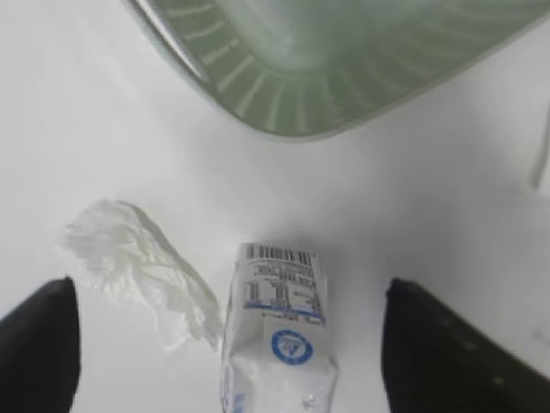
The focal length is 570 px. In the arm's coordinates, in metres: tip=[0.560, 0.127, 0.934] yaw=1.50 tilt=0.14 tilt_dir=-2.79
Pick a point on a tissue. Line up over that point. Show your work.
Tissue: pixel (123, 256)
Where the gripper would land: (245, 158)
Offset right in the image ≈ -0.057 m
Offset up in the image ≈ -0.044 m
Image right, in the arm's axes = (cos(yaw), sin(yaw)) = (cos(1.50), sin(1.50)) = (0.071, 0.997)
Image up, in the arm's axes = (-sin(yaw), cos(yaw)) = (-0.997, 0.071)
Move = offset right × image right + offset up × image up = -0.057 × (0.071, 0.997) + (-0.044) × (-0.997, 0.071) = (0.040, -0.060) m
New position = tip + move = (0.560, 0.127) + (0.040, -0.060) = (0.600, 0.067) m
Length of the move = √(0.040² + (-0.060)²) = 0.072 m
Already lined up (within 0.02 m)? 0.072 ≥ 0.02, so no
